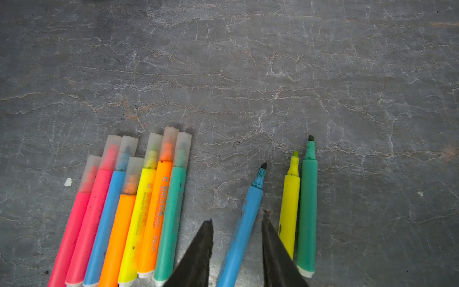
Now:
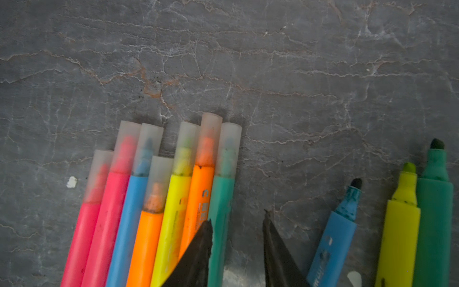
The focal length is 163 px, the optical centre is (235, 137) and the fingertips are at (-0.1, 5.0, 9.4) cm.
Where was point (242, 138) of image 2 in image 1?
[192, 143]
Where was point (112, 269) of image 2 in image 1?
[97, 238]
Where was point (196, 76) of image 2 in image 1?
[162, 104]
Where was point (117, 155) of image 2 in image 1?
[104, 158]
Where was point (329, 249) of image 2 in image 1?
[245, 208]
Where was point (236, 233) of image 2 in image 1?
[188, 207]
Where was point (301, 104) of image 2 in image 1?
[232, 118]
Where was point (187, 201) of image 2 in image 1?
[152, 185]
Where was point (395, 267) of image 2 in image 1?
[286, 217]
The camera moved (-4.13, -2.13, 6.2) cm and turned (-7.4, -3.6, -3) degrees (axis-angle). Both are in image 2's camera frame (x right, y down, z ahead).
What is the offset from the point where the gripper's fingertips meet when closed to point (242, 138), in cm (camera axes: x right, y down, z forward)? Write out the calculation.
Match in image 1: (192, 143)
Lens distortion: small
Corrected for the turn = (192, 143) rotated by (7.4, 3.6, 3) degrees = (203, 120)
Shift in x = 203 - 242 = -39 px
Pixels from centre = 203 - 235 = -32 px
Depth = (focal length * move right - pixels from centre * move ahead) / shift = (163 * (-4.13) - (-32) * 6.2) / (-39) = (-673.19 - (-198.4)) / (-39) = -474.79 / (-39) = 12.2 cm
Right of the camera = (x - centre x) * depth / focal length = (242 - 235) * 12.2 / 163 = 0.5 cm
Down from the camera = (y - centre y) * depth / focal length = (138 - 137) * 12.2 / 163 = 0.1 cm
From the fingertips = (right, down, depth) - fingertips = (0.5, 0.1, 12.2) - (-0.1, 5.0, 9.4) = (0.6, -4.9, 2.8) cm
Is that point where the fingertips would close? no
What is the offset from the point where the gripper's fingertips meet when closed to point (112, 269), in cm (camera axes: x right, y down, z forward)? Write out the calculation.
Match in image 1: (97, 238)
Lens distortion: small
Corrected for the turn = (97, 238) rotated by (7.4, 3.6, 3) degrees = (118, 201)
Shift in y = 201 - 269 = -68 px
Pixels from centre = 201 - 137 = 64 px
Depth = (focal length * move down - pixels from centre * move ahead) / shift = (163 * (-2.13) - 64 * 6.2) / (-68) = (-347.19 - 396.8) / (-68) = -743.99 / (-68) = 10.9 cm
Right of the camera: about -8.2 cm
Down from the camera: about 8.3 cm
From the fingertips = (right, down, depth) - fingertips = (-8.2, 8.3, 10.9) - (-0.1, 5.0, 9.4) = (-8.1, 3.3, 1.5) cm
Is that point where the fingertips would close? no
